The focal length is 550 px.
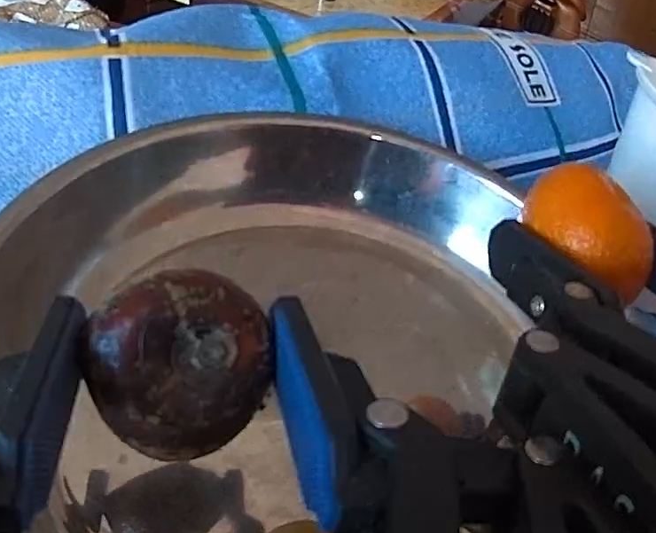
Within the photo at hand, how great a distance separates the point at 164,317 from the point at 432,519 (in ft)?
0.209

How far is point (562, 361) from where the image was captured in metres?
0.092

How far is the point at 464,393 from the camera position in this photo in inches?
7.61

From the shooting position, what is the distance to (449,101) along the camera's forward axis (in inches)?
10.32

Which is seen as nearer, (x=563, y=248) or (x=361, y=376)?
(x=361, y=376)

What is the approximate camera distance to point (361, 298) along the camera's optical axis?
213 millimetres

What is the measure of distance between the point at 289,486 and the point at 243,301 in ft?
0.236

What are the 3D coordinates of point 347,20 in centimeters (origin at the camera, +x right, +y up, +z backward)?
(1.5, 12.2, -25.6)

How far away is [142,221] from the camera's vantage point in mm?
192

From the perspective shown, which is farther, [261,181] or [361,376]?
[261,181]

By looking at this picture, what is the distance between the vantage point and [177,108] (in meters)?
0.209

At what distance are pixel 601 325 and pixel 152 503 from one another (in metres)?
0.122

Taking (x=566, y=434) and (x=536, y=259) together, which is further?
(x=536, y=259)

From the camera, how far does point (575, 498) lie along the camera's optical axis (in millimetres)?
71

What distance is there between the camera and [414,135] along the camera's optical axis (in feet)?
0.843

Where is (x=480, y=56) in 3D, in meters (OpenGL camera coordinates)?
(0.090, 0.110, -0.278)

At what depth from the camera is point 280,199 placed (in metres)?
0.224

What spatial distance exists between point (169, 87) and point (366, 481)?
0.597ft

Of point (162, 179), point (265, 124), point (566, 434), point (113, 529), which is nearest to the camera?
point (566, 434)

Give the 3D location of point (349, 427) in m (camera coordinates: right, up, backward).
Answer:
(0.004, -0.025, -0.084)

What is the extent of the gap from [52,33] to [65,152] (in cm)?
5.6

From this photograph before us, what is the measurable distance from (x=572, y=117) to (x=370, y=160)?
6.14 inches

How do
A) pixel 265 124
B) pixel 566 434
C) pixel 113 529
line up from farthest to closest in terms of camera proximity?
pixel 265 124, pixel 113 529, pixel 566 434
